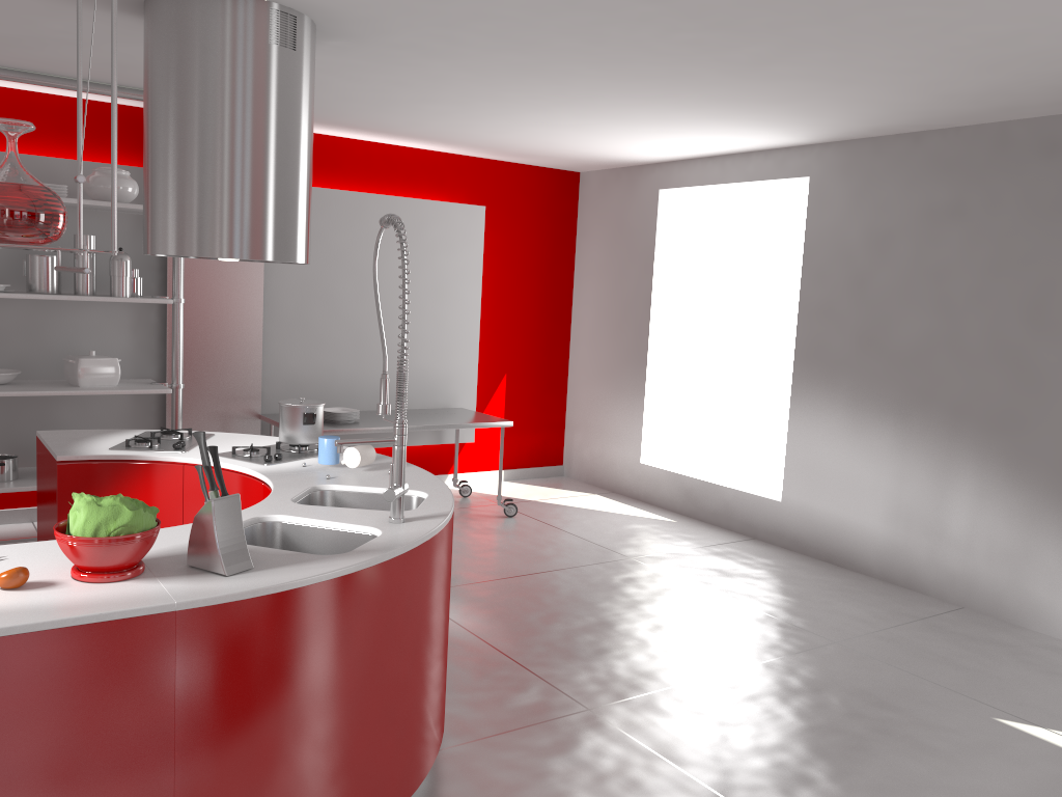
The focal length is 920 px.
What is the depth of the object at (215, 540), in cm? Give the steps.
Opposite edges: (227, 494), (226, 576)
True span ≈ 19.8 cm
Apparent span = sqrt((227 - 226)^2 + (576 - 494)^2) = 82 px
Depth = focal length * true span / apparent span = 920 * 19.8 / 82 = 222.1 cm
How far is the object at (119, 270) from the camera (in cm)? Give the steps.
Opposite edges: (121, 248), (120, 297)
True span ≈ 27.1 cm
Apparent span = sqrt((121 - 120)^2 + (297 - 248)^2) = 49 px
Depth = focal length * true span / apparent span = 920 * 27.1 / 49 = 508.8 cm
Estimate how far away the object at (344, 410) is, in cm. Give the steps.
Opposite edges: (324, 408), (359, 411)
True span ≈ 22.8 cm
Apparent span = sqrt((359 - 324)^2 + (411 - 408)^2) = 35 px
Depth = focal length * true span / apparent span = 920 * 22.8 / 35 = 599.3 cm
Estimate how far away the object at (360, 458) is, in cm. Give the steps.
Opposite edges: (341, 459), (375, 454)
True span ≈ 13.0 cm
Apparent span = sqrt((375 - 341)^2 + (459 - 454)^2) = 34 px
Depth = focal length * true span / apparent span = 920 * 13.0 / 34 = 351.8 cm
